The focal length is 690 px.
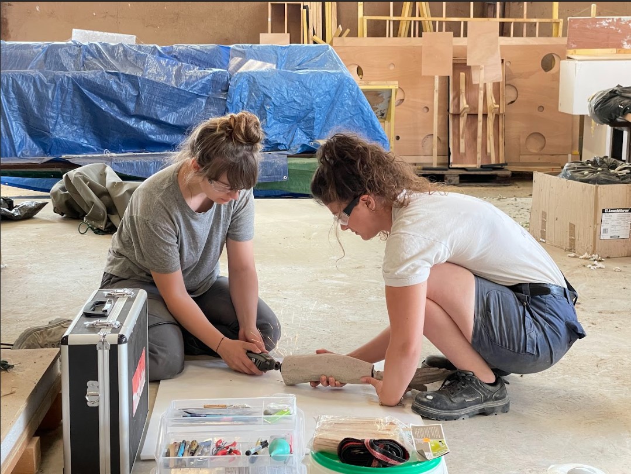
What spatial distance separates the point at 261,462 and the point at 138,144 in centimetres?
476

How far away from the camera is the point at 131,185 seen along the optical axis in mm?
4469

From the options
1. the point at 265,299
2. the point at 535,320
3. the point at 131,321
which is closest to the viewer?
the point at 131,321

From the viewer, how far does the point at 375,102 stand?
6266mm

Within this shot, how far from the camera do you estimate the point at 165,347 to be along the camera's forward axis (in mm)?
2111

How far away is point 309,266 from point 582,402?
1842mm

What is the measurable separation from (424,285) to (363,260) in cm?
213

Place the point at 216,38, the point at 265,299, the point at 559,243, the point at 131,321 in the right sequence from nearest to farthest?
the point at 131,321 → the point at 265,299 → the point at 559,243 → the point at 216,38

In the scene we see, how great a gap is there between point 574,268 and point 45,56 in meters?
4.58

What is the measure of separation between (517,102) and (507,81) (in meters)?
0.22

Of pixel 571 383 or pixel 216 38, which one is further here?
pixel 216 38

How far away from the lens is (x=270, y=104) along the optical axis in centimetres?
577

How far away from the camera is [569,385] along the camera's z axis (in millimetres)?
2215

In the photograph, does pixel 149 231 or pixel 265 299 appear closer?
pixel 149 231

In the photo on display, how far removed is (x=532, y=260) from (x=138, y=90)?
4508 mm

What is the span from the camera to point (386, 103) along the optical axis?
244 inches

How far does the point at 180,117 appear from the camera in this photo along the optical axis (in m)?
5.81

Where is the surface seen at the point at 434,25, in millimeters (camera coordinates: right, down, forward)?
(1247, -2209, 7195)

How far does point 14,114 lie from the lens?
556cm

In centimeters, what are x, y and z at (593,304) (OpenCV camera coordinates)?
(124, 30, 306)

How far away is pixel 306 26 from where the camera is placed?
277 inches

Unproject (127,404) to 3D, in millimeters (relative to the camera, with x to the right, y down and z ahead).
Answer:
(-420, 373, 1536)

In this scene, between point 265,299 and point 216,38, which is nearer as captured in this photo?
point 265,299
